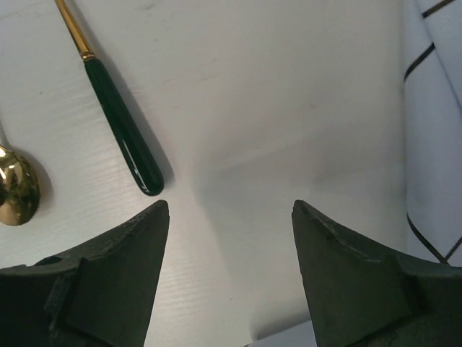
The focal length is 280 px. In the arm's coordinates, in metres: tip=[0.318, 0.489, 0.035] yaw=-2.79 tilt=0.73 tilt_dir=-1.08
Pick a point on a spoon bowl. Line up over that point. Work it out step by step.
Spoon bowl: at (16, 186)
Spot straight below the gripper: (234, 195)
Error right in the image ≈ -0.129 m
Error up in the image ≈ 0.005 m
Image right, in the arm's axes = (cos(yaw), sin(yaw)) = (cos(-2.79), sin(-2.79)) = (-0.939, -0.344)
Image up, in the arm's axes = (-sin(yaw), cos(yaw)) = (0.344, -0.939)
Move = error right · image right + error up · image up = -0.129 · (-0.939, -0.344) + 0.005 · (0.344, -0.939) = (0.123, 0.040) m
Goal = tip + move = (0.318, 0.489) + (0.123, 0.040) = (0.441, 0.529) m
Length of the move = √(0.123² + 0.040²) = 0.129 m
Already lined up (within 0.02 m)? 0.129 ≥ 0.02, so no
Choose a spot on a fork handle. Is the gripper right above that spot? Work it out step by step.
Fork handle: at (119, 130)
Spot straight below the gripper: (234, 195)
Error right in the image ≈ -0.064 m
Error up in the image ≈ 0.038 m
Image right, in the arm's axes = (cos(yaw), sin(yaw)) = (cos(-2.79), sin(-2.79)) = (-0.939, -0.344)
Image up, in the arm's axes = (-sin(yaw), cos(yaw)) = (0.344, -0.939)
Move = error right · image right + error up · image up = -0.064 · (-0.939, -0.344) + 0.038 · (0.344, -0.939) = (0.073, -0.014) m
Goal = tip + move = (0.318, 0.489) + (0.073, -0.014) = (0.391, 0.475) m
Length of the move = √(0.073² + (-0.014)²) = 0.074 m
Lined up (within 0.02 m)? 0.074 ≥ 0.02, so no
